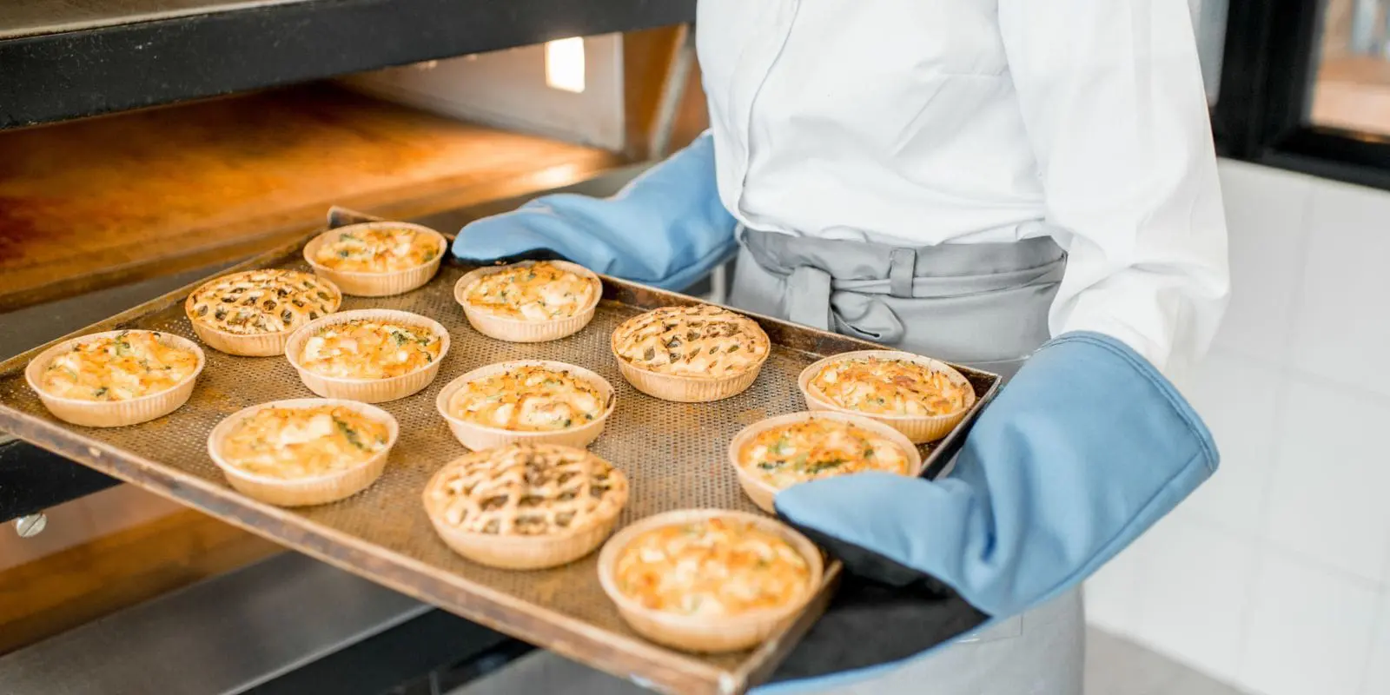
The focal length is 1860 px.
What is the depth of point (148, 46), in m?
1.404
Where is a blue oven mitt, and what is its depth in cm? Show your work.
Position in the image: (620, 227)
Opposite edges: (453, 247), (729, 215)
Apparent size = √((729 - 453)² + (247 - 215)²) = 278 px
Physical size ≈ 23.0 cm
Depth = focal length · physical size / apparent size = 1860 · 23.0 / 278 = 153.9 cm
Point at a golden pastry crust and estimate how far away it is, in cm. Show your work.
Position in the image: (526, 493)
Opposite edges: (424, 495), (627, 488)
Apparent size = √((627 - 424)² + (495 - 488)²) = 203 px
Physical size ≈ 13.0 cm
Depth = focal length · physical size / apparent size = 1860 · 13.0 / 203 = 119.1 cm
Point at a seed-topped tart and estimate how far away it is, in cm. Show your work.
Position in the image: (259, 309)
Opposite edges: (189, 320), (340, 295)
Apparent size = √((340 - 189)² + (320 - 295)²) = 153 px
Physical size ≈ 11.6 cm
Depth = focal length · physical size / apparent size = 1860 · 11.6 / 153 = 141.0 cm
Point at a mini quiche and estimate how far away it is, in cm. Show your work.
Position in the image: (708, 577)
Opposite edges: (599, 577), (819, 577)
Apparent size = 819 - 599 = 220 px
Physical size ≈ 13.3 cm
Depth = focal length · physical size / apparent size = 1860 · 13.3 / 220 = 112.4 cm
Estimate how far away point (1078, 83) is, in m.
1.234
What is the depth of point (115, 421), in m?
1.295
